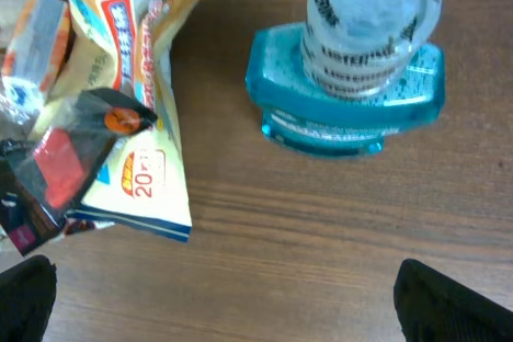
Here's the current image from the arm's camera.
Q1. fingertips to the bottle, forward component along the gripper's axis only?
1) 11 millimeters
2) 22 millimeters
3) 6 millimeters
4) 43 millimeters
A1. 2

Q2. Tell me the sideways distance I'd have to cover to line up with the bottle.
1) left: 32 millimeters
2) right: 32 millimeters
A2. 2

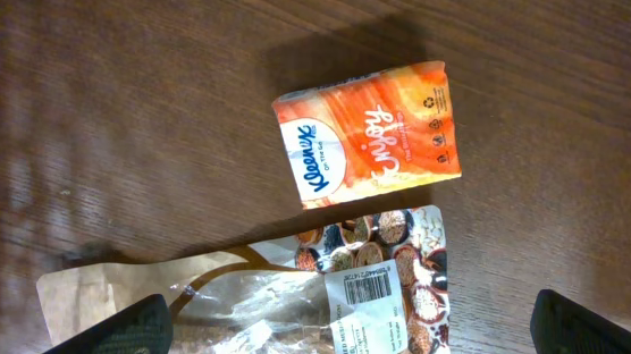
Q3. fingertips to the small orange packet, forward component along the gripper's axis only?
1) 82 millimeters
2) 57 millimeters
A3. 1

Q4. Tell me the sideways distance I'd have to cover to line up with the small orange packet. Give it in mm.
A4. right: 6 millimeters

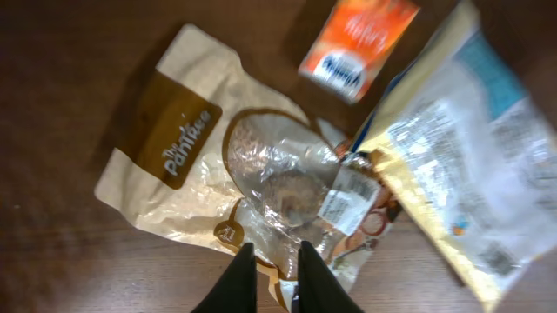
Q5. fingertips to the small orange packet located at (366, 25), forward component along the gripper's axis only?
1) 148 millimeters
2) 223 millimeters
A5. 1

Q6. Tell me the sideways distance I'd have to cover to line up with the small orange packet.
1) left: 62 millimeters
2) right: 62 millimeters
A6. 2

